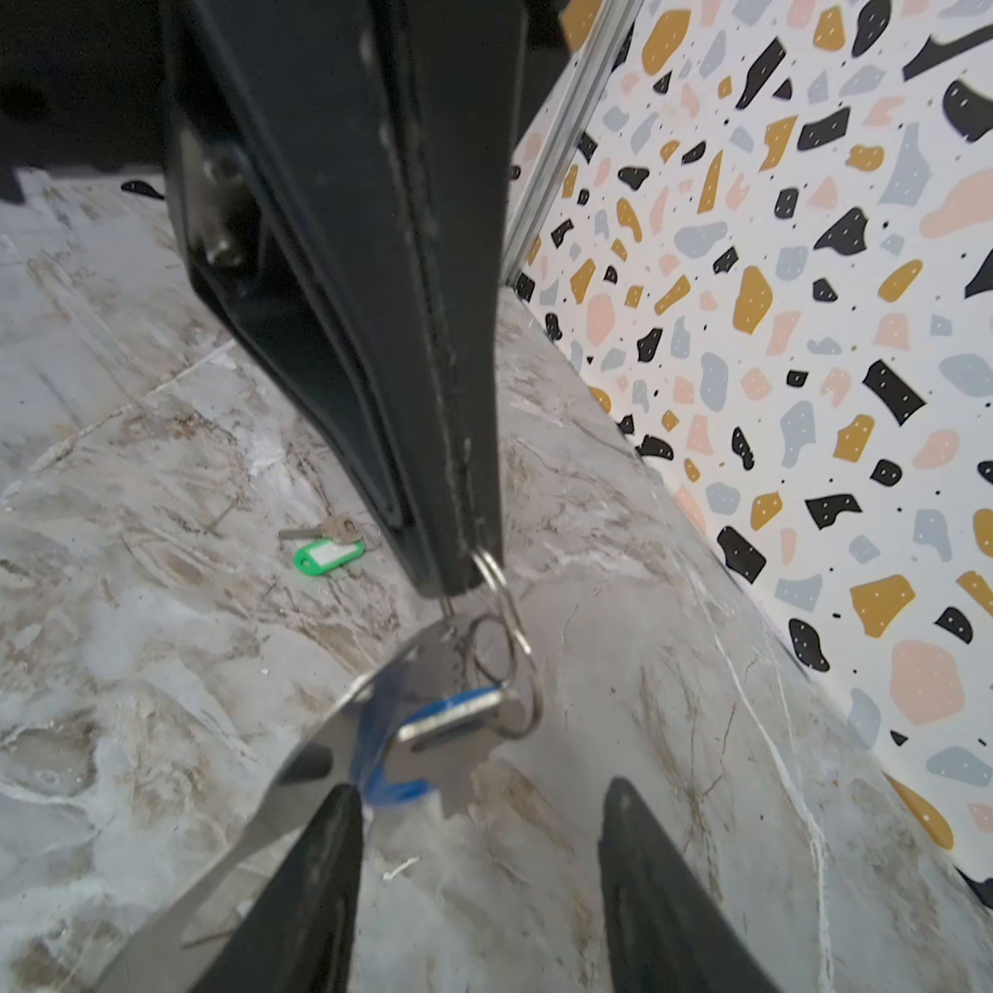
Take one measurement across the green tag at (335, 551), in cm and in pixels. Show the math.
True span ~ 4.4 cm
Opposite edges: (297, 567), (362, 541)
Apparent span = sqrt((362 - 297)**2 + (567 - 541)**2) = 70 px
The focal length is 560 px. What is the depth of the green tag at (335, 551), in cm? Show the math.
Depth = focal length * true span / apparent span = 560 * 4.4 / 70 = 35.2 cm
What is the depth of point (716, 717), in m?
0.407
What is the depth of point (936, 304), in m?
0.449
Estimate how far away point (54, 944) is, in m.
0.193
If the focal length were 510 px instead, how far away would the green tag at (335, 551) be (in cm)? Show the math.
Depth = focal length * true span / apparent span = 510 * 4.4 / 70 = 32.1 cm
